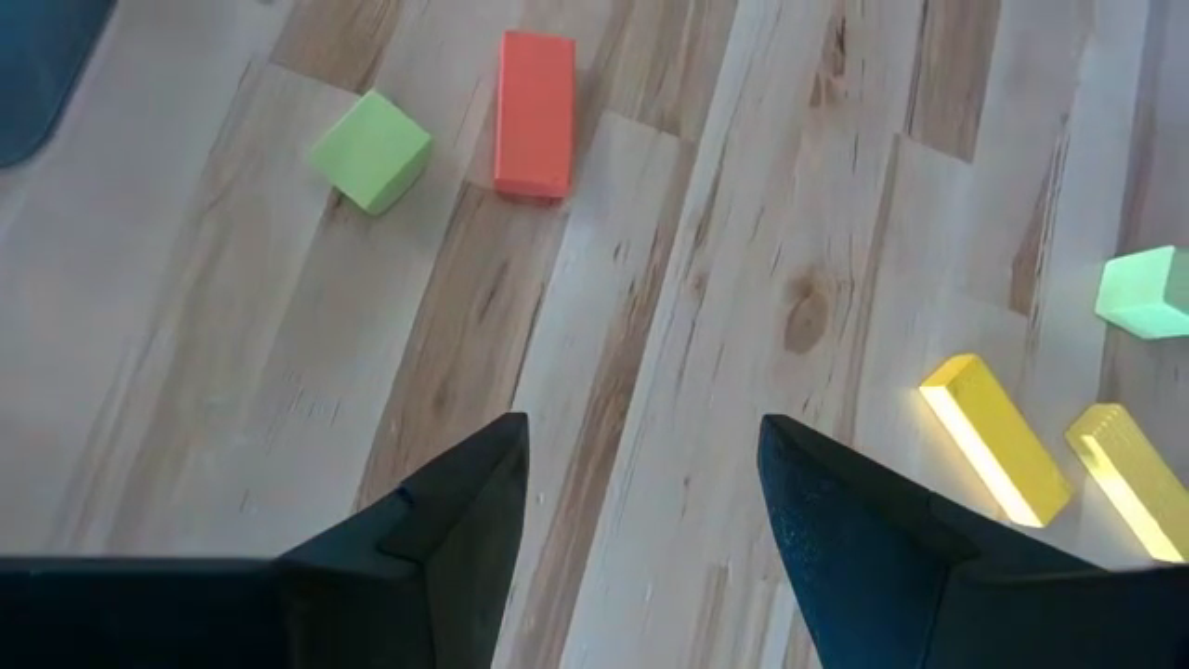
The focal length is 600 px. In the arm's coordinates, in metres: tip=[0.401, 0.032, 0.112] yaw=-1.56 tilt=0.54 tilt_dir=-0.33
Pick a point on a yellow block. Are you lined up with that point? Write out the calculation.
Yellow block: at (963, 393)
Where the gripper would land: (562, 441)
Offset right in the image ~ 0.170 m
Offset up in the image ~ 0.019 m
Image right, in the arm's axes = (cos(yaw), sin(yaw)) = (cos(-1.56), sin(-1.56)) = (0.011, -1.000)
Image up, in the arm's axes = (-sin(yaw), cos(yaw)) = (1.000, 0.011)
Move = offset right * image right + offset up * image up = 0.170 * (0.011, -1.000) + 0.019 * (1.000, 0.011) = (0.021, -0.170) m
Target = tip + move = (0.401, 0.032) + (0.021, -0.170) = (0.422, -0.138) m
Distance to move = sqrt(0.021**2 + (-0.170)**2) = 0.171 m
Lined up (within 0.02 m)? 0.171 >= 0.02, so no
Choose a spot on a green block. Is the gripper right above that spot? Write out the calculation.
Green block: at (368, 155)
Where the gripper would land: (562, 441)
Offset right in the image ~ -0.073 m
Offset up in the image ~ 0.102 m
Image right, in the arm's axes = (cos(yaw), sin(yaw)) = (cos(-1.56), sin(-1.56)) = (0.011, -1.000)
Image up, in the arm's axes = (-sin(yaw), cos(yaw)) = (1.000, 0.011)
Move = offset right * image right + offset up * image up = -0.073 * (0.011, -1.000) + 0.102 * (1.000, 0.011) = (0.101, 0.074) m
Target = tip + move = (0.401, 0.032) + (0.101, 0.074) = (0.502, 0.106) m
Distance to move = sqrt(0.101**2 + 0.074**2) = 0.125 m
Lined up (within 0.02 m)? 0.125 >= 0.02, so no
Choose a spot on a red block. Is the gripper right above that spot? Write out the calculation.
Red block: at (534, 110)
Where the gripper would land: (562, 441)
Offset right in the image ~ -0.014 m
Offset up in the image ~ 0.126 m
Image right, in the arm's axes = (cos(yaw), sin(yaw)) = (cos(-1.56), sin(-1.56)) = (0.011, -1.000)
Image up, in the arm's axes = (-sin(yaw), cos(yaw)) = (1.000, 0.011)
Move = offset right * image right + offset up * image up = -0.014 * (0.011, -1.000) + 0.126 * (1.000, 0.011) = (0.126, 0.015) m
Target = tip + move = (0.401, 0.032) + (0.126, 0.015) = (0.527, 0.047) m
Distance to move = sqrt(0.126**2 + 0.015**2) = 0.127 m
Lined up (within 0.02 m)? 0.127 >= 0.02, so no
